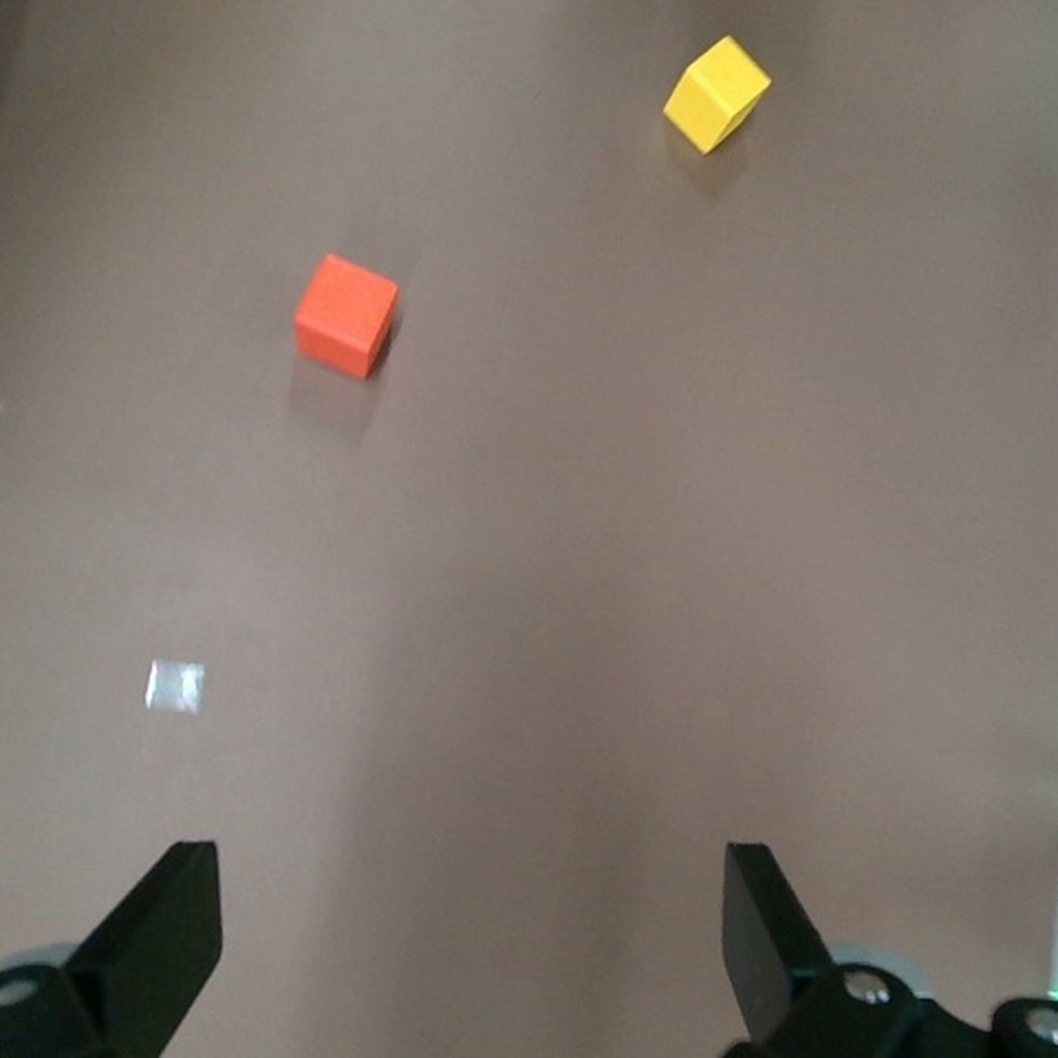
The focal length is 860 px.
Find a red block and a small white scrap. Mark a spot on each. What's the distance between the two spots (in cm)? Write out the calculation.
Red block: at (349, 303), depth ≈ 52.5 cm
Small white scrap: at (177, 682), depth ≈ 50.7 cm
Gap in the image plane ≈ 25.1 cm
Depth gap = 52.5 - 50.7 = 1.8 cm
Total distance = √(gap in the image plane² + depth gap²) = √(25.1² + 1.8²) = 25.2 cm
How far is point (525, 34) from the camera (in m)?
0.651
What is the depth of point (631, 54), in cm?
67.1
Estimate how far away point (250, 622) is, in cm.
52.3
